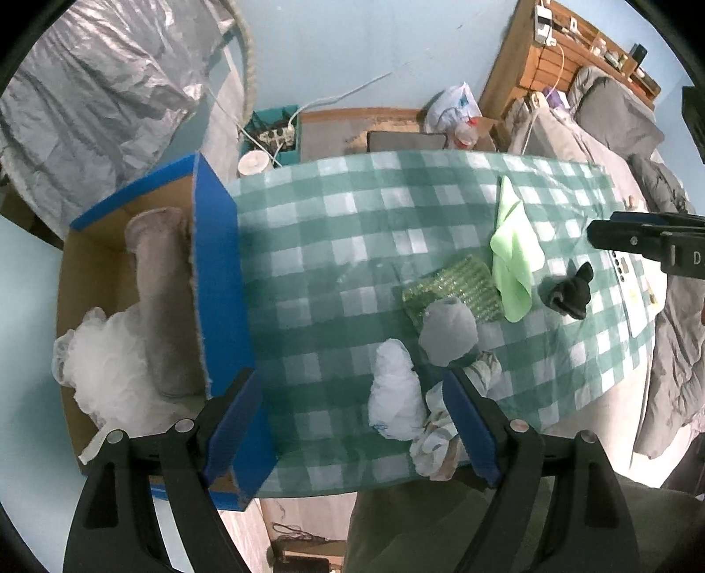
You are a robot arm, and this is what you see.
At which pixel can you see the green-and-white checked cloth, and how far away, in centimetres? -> (x=335, y=247), 29.0 centimeters
